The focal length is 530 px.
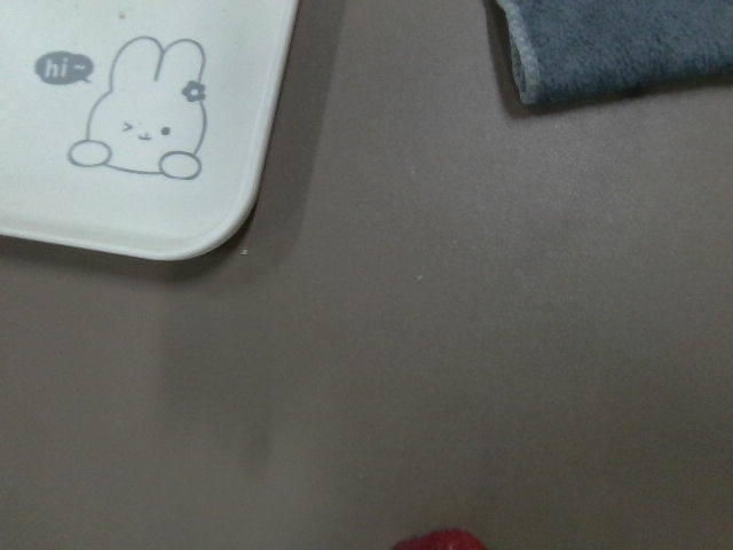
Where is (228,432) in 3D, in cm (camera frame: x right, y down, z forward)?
(-5.3, 6.1, 20.2)

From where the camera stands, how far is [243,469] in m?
0.199

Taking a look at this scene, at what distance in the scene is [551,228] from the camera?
20.4 centimetres

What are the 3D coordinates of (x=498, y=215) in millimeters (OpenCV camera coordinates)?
(51, -22, 207)

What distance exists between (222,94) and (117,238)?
7.5 cm

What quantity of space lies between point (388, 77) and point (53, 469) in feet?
0.679

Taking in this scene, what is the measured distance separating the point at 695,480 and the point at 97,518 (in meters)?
0.218

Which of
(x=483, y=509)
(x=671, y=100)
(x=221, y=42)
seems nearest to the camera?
(x=483, y=509)

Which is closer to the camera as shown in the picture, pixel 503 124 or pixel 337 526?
pixel 337 526

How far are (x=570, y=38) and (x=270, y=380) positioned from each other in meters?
0.175

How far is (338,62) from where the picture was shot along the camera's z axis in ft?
0.740

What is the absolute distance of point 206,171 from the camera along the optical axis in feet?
0.722

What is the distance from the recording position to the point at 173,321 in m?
0.212

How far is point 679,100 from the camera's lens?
0.208 metres

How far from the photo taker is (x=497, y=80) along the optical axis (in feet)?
0.711

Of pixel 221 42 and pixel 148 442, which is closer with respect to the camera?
pixel 148 442

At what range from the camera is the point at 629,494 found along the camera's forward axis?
184 mm

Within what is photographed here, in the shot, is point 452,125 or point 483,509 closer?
point 483,509

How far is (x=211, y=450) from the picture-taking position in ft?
0.661

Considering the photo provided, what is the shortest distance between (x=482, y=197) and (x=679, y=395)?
0.331ft

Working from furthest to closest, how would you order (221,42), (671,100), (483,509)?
(221,42)
(671,100)
(483,509)

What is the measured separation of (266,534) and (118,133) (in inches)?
6.86

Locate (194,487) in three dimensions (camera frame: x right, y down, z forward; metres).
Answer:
(-0.066, 0.081, 0.200)
